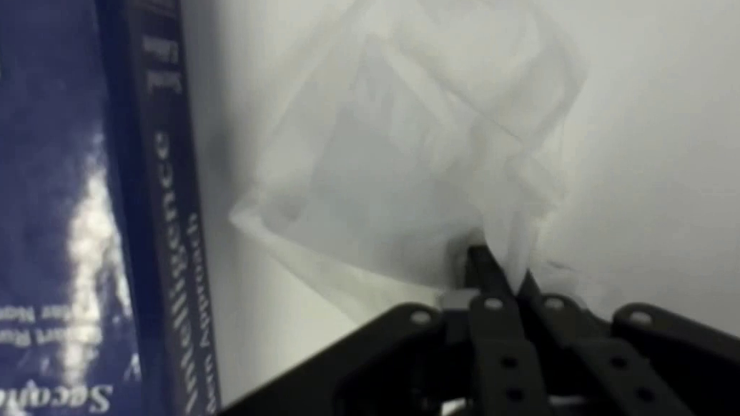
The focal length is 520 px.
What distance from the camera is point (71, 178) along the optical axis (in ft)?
0.403

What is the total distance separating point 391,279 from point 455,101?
0.061 meters

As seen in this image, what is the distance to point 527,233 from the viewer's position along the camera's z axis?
0.158 m

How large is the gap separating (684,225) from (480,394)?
0.130m

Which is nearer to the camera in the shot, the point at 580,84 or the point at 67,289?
the point at 67,289

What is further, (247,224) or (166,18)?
(247,224)

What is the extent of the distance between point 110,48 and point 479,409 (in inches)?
4.19

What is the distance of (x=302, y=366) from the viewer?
0.339ft

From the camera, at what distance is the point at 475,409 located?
0.283 feet

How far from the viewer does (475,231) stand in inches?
6.53

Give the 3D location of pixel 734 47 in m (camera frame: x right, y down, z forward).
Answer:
(0.116, -0.051, 0.163)

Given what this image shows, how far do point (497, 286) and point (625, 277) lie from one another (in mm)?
72

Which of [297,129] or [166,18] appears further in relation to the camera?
[297,129]

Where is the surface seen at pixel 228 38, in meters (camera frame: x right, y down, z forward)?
(-0.042, -0.050, 0.160)

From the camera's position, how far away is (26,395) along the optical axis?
0.135m

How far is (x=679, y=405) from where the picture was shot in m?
0.082

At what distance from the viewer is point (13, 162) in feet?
0.400
